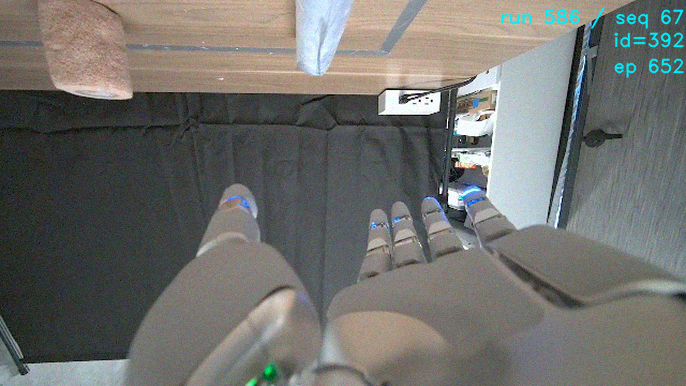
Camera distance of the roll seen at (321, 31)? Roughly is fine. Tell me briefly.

I'd say 7 inches.

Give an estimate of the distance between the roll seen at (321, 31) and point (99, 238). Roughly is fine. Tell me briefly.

39 inches

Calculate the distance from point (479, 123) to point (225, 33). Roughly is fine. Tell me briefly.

Roughly 65 inches in a straight line.

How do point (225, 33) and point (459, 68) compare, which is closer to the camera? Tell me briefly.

Point (225, 33) is closest.

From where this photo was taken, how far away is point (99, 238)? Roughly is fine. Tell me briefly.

30 inches.

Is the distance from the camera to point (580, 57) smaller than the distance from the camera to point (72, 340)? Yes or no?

No.

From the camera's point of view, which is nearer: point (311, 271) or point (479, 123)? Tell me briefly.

Should be point (311, 271).

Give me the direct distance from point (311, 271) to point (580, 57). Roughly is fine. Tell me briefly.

About 69 inches, straight-line.

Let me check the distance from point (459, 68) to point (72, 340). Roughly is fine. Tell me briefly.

It's about 57 inches.

